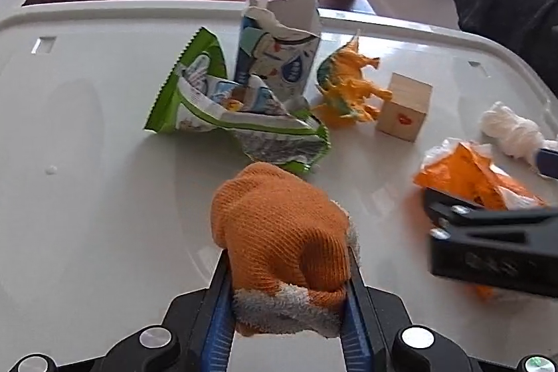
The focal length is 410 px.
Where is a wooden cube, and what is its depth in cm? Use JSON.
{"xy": [402, 118], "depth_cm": 30.1}
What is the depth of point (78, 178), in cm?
23.0
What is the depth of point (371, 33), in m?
0.42
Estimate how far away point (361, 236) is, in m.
0.24
